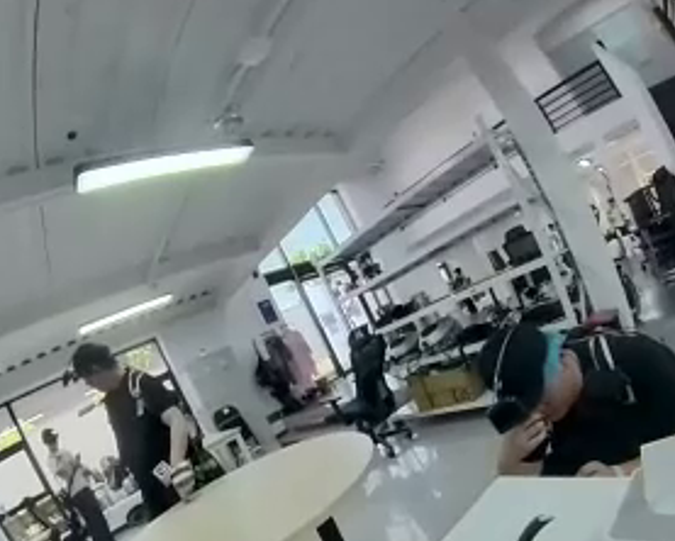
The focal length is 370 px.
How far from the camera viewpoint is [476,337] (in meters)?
2.785

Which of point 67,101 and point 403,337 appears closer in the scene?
point 67,101

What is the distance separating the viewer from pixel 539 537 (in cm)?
34.1

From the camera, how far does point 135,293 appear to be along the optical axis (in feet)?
12.922

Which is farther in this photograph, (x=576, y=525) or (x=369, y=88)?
(x=369, y=88)

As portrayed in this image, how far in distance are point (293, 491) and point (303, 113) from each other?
2904mm

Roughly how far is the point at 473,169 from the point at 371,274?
129.3cm

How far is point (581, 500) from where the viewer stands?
373mm

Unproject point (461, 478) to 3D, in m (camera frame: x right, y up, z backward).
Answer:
(0.808, -1.215, -1.969)

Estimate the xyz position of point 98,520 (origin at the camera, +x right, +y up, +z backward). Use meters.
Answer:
(-2.483, -2.393, -2.674)

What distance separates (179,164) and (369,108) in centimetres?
190.7

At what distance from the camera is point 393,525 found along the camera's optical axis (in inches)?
68.19

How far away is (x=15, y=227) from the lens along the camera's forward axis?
2144 millimetres

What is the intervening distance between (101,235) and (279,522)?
9.956 ft

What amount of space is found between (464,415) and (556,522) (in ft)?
9.738

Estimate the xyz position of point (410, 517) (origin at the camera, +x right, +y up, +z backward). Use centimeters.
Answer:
(45.8, -134.7, -174.2)

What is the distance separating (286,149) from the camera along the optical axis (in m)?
3.235

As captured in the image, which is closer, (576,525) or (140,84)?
(576,525)

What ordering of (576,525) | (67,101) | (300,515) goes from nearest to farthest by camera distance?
(576,525) → (300,515) → (67,101)

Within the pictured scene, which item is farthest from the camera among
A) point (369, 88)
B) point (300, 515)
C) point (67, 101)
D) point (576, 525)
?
point (369, 88)

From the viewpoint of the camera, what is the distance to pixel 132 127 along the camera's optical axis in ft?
7.239

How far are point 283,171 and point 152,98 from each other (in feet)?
5.635

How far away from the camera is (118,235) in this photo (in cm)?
305.9
